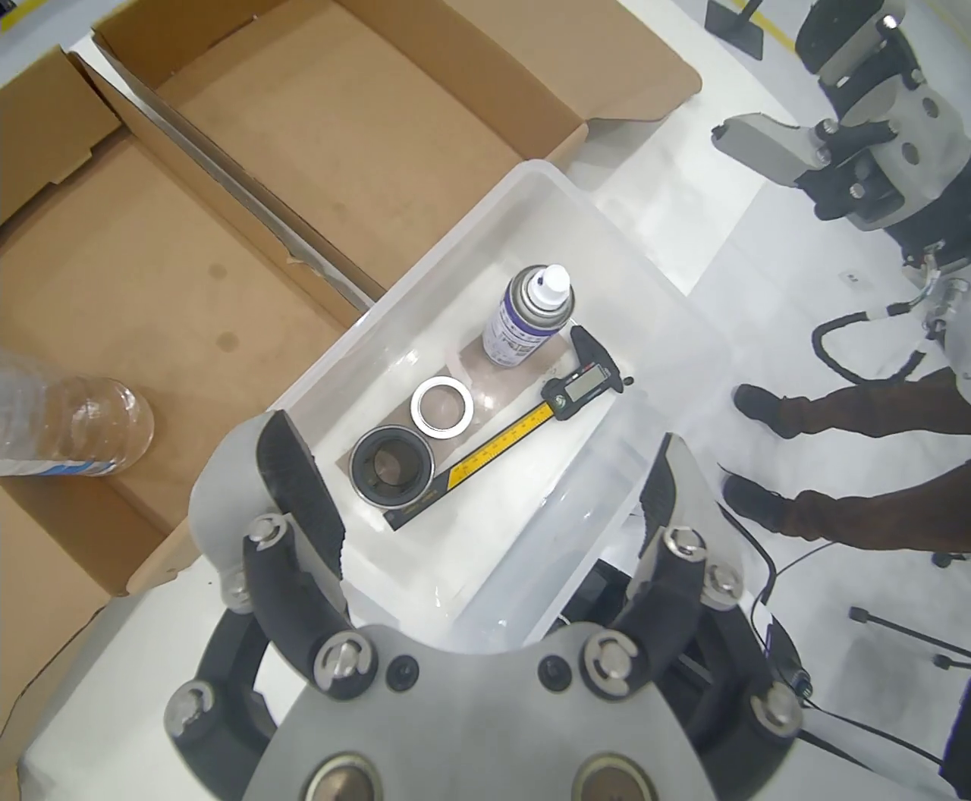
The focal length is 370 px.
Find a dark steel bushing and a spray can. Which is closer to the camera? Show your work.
Dark steel bushing: pixel (391, 466), depth ~ 24.3 cm
Spray can: pixel (527, 318), depth ~ 21.9 cm
Depths: 21.9 < 24.3
Closer to the camera: spray can
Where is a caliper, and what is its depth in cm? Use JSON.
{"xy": [499, 446], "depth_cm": 29.7}
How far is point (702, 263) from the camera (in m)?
0.367
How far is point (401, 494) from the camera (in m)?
0.223
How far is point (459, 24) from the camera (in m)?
0.275
